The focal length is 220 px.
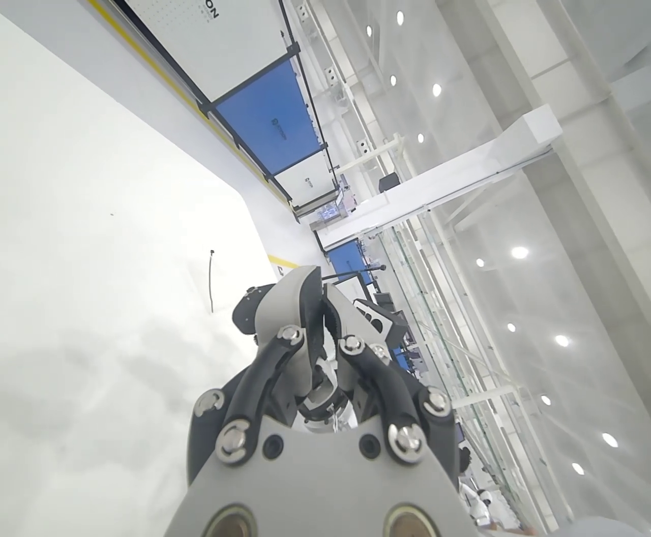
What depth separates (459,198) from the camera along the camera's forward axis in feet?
11.766

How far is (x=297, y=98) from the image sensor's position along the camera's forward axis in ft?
6.032

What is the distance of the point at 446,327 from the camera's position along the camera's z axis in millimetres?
4433

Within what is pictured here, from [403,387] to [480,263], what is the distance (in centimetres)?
455.1

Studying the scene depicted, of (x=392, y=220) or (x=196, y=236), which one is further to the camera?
(x=392, y=220)

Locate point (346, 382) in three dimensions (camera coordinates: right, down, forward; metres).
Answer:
(0.011, 0.043, 0.087)

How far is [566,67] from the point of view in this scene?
220.6 cm

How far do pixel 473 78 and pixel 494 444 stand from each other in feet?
18.920

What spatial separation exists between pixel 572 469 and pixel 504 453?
0.855 metres

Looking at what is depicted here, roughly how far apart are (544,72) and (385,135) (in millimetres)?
2413

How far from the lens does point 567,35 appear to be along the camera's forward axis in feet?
7.139

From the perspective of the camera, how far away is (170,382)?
260 millimetres

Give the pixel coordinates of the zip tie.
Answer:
(356,273)

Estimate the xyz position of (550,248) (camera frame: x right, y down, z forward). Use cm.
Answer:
(276.2, -27.3, 269.7)

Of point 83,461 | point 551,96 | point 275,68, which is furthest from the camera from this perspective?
point 551,96

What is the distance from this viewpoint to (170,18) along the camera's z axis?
1.255 meters

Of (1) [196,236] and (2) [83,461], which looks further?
(1) [196,236]

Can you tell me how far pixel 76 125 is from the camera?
0.853 ft
